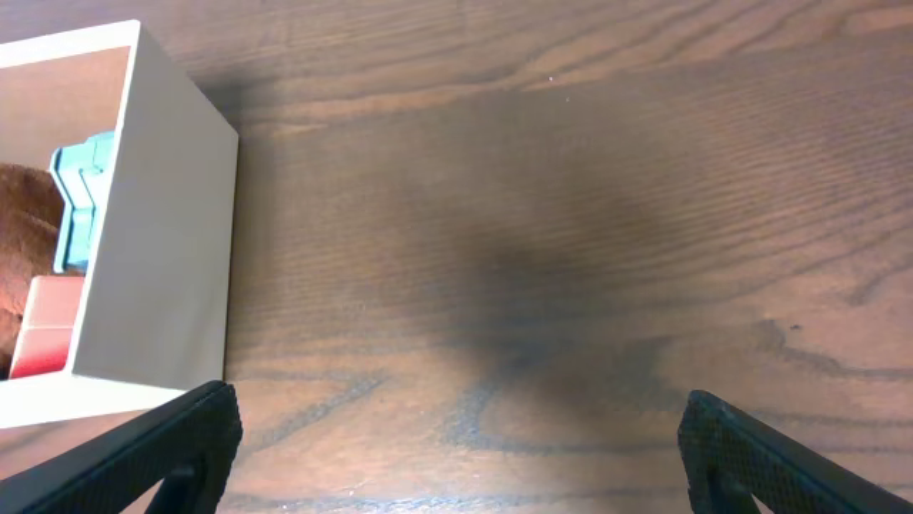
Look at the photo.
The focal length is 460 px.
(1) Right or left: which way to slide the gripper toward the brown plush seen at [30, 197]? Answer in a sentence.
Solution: Relative to the gripper, the brown plush seen at [30, 197] is on the left.
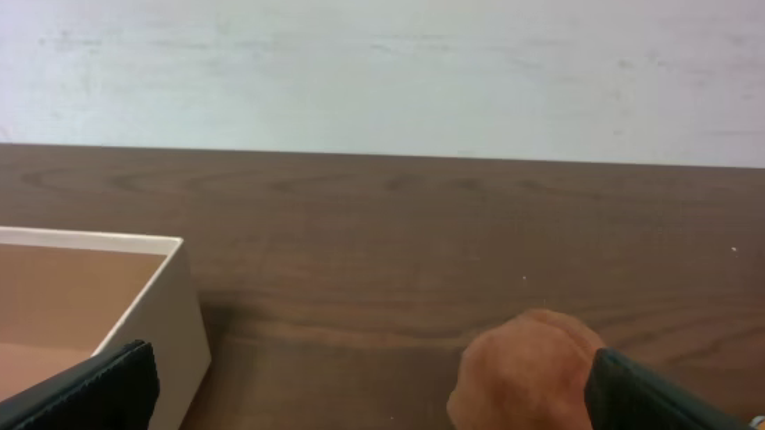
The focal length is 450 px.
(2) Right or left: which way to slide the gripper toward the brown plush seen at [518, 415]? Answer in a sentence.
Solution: Relative to the gripper, the brown plush seen at [518, 415] is on the right.
